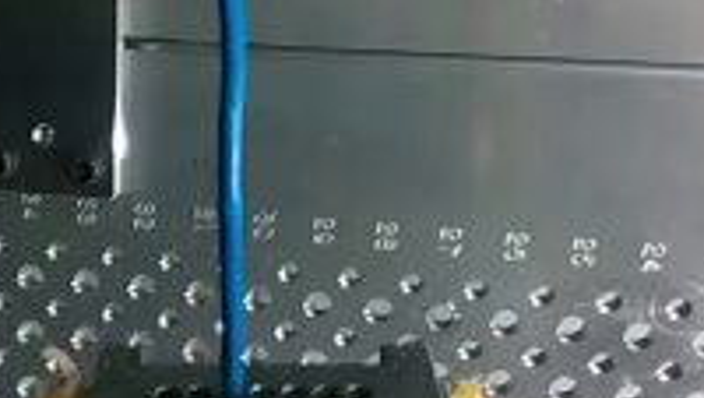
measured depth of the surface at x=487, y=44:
32.5 centimeters
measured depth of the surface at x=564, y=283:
33.6 centimeters
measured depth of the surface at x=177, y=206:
34.3 centimeters
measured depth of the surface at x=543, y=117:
32.7 centimeters
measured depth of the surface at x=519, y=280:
33.7 centimeters
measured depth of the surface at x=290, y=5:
32.9 centimeters
